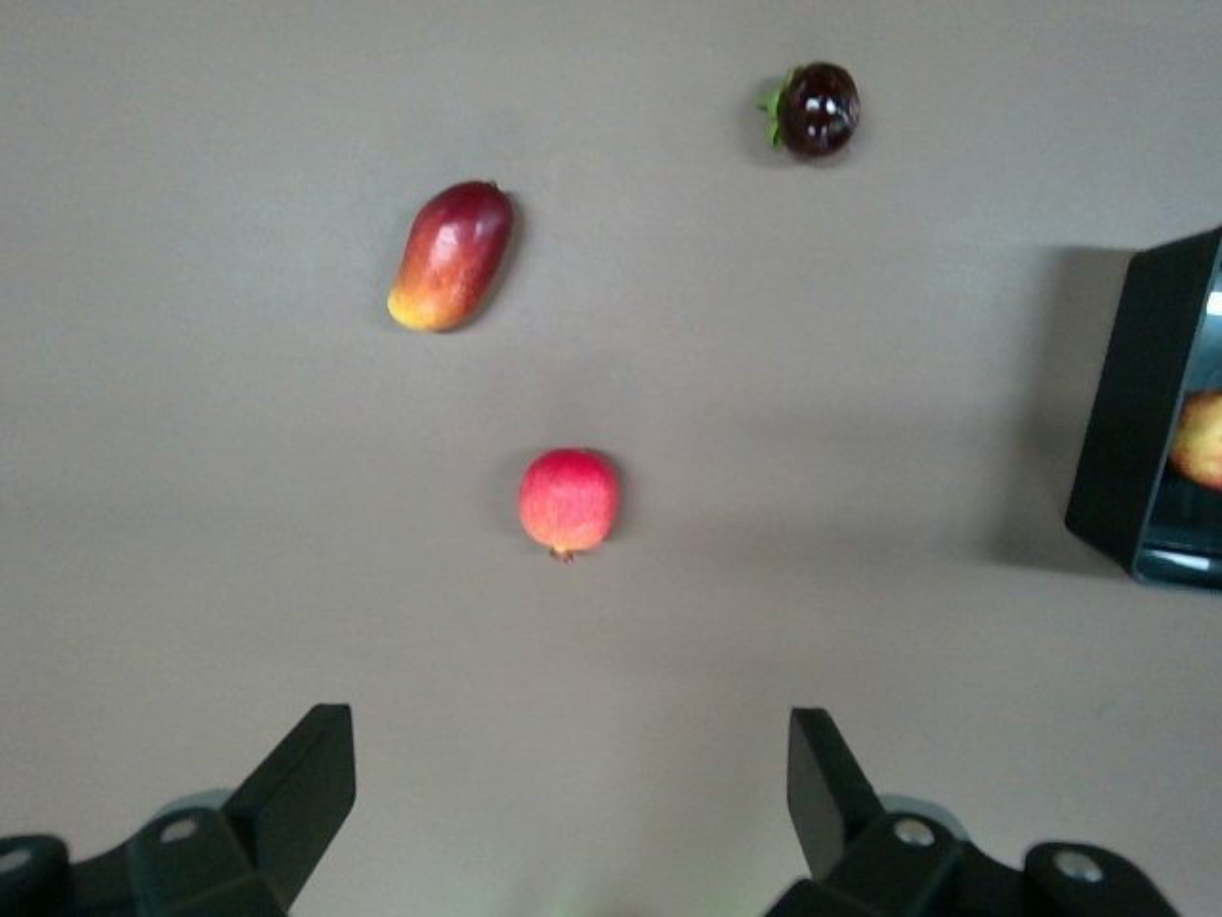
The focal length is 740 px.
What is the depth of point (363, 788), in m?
0.672
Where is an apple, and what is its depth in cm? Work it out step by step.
Pixel: (1194, 457)
Edges: (1195, 392), (1195, 482)
Size in the image = 482 − 392 = 90 px
Physical size ≈ 6.5 cm
Distance = focal length × physical size / size in the image = 740 × 6.5 / 90 = 53.4 cm
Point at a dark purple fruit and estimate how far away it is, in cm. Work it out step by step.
Pixel: (812, 109)
Edges: (770, 125), (858, 95)
Size in the image = √((858 − 770)² + (125 − 95)²) = 93 px
Physical size ≈ 6.1 cm
Distance = focal length × physical size / size in the image = 740 × 6.1 / 93 = 48.5 cm
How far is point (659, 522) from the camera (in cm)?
61.0
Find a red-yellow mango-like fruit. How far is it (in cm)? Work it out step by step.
Pixel: (461, 230)
Edges: (422, 329), (480, 182)
Size in the image = √((480 − 422)² + (329 − 182)²) = 158 px
Physical size ≈ 11.4 cm
Distance = focal length × physical size / size in the image = 740 × 11.4 / 158 = 53.4 cm
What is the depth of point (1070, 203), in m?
0.548
